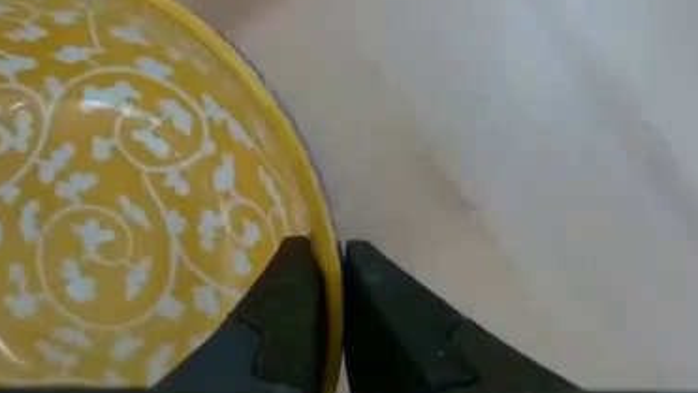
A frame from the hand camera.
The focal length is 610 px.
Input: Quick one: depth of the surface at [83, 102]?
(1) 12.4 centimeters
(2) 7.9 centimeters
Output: 1
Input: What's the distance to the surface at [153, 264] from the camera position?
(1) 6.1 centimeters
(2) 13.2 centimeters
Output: 2
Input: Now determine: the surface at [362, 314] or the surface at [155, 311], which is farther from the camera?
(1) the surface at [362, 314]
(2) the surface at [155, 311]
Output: 2
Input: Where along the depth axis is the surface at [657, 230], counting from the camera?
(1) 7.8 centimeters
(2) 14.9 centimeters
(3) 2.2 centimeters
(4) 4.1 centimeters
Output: 2
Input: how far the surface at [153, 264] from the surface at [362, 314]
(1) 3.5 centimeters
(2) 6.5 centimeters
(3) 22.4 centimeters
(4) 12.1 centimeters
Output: 2
